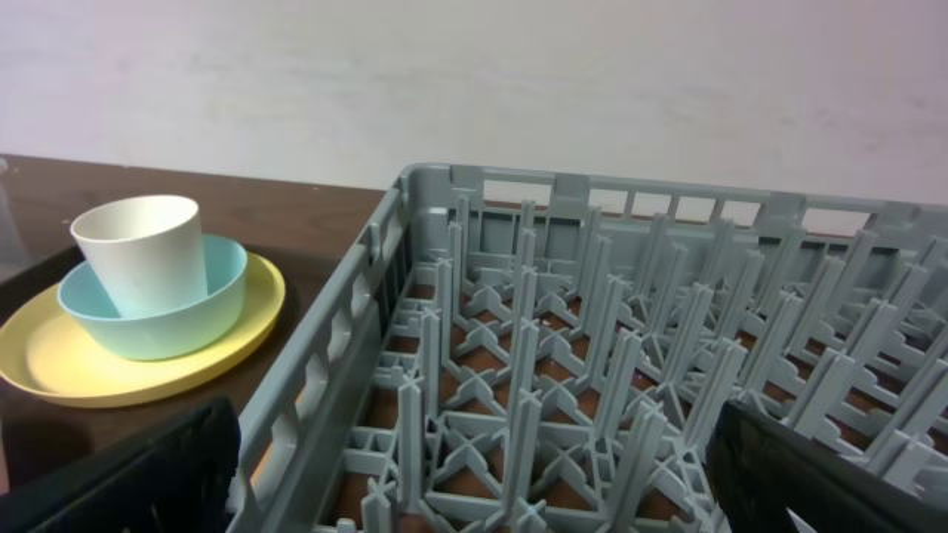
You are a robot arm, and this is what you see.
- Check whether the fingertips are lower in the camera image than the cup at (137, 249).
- Yes.
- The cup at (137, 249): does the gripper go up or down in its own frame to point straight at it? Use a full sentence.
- For pointing at the cup at (137, 249), the required vertical shift in the tool frame is down.
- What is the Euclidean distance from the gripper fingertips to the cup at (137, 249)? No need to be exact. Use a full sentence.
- The gap from the gripper tips to the cup at (137, 249) is around 12 in.
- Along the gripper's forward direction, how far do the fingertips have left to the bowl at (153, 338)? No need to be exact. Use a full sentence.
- Moving straight along its axis, the tool tip reaches the level of the bowl at (153, 338) after 8 in.
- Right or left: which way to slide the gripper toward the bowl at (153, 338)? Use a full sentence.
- To bring the tool in line with the bowl at (153, 338), nudge it left.
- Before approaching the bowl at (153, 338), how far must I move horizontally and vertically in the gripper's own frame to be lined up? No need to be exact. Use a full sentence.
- To line the gripper up with the bowl at (153, 338) in its own frame, it should move 8 in left and 4 in down.
